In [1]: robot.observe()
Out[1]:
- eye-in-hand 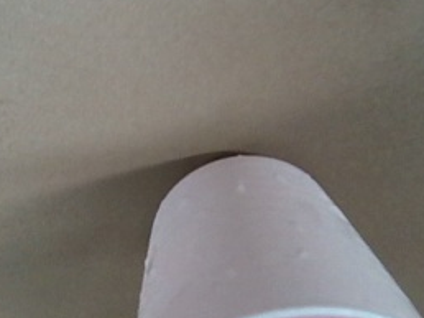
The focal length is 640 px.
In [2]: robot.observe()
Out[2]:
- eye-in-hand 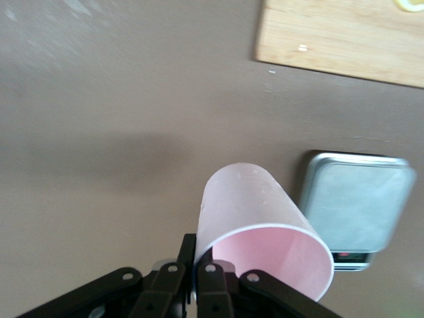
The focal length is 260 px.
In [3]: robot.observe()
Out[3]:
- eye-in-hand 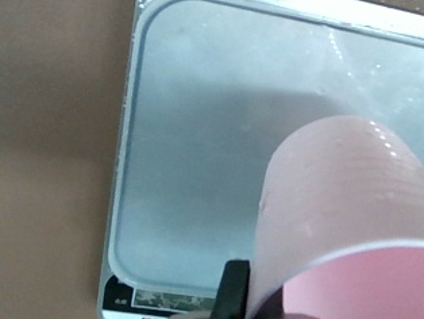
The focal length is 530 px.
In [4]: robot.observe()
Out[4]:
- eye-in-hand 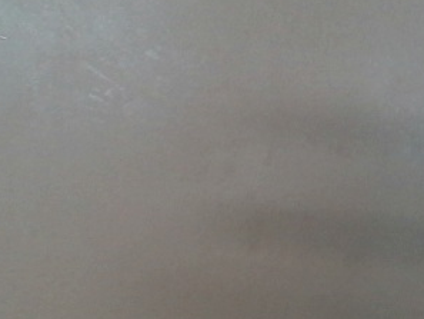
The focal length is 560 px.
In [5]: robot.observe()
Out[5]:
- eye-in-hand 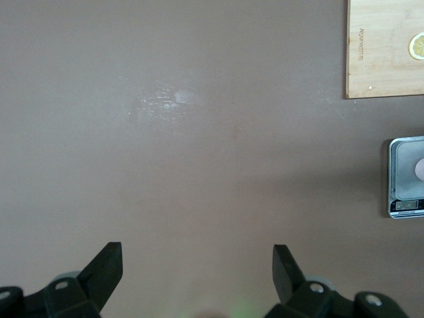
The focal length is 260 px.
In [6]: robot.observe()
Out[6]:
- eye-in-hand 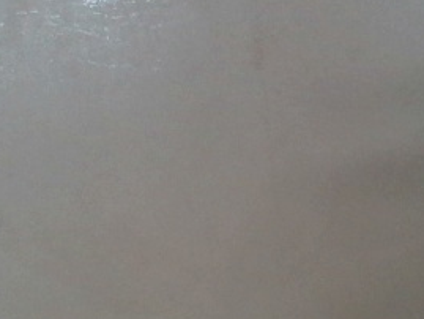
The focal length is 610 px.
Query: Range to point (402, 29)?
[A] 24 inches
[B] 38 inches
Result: [A] 24 inches
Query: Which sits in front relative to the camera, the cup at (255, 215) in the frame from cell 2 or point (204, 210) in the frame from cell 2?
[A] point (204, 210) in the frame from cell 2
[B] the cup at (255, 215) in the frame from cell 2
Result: [B] the cup at (255, 215) in the frame from cell 2
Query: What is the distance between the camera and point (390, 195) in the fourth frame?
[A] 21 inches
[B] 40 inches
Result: [A] 21 inches
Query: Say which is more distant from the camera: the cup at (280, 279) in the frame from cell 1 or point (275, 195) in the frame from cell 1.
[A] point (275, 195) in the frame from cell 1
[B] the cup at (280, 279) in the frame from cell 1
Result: [A] point (275, 195) in the frame from cell 1
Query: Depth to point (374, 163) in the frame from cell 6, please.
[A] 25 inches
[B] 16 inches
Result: [A] 25 inches
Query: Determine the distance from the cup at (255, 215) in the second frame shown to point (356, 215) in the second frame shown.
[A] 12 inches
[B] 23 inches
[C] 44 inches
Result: [A] 12 inches
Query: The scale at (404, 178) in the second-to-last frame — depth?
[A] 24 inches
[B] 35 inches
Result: [A] 24 inches
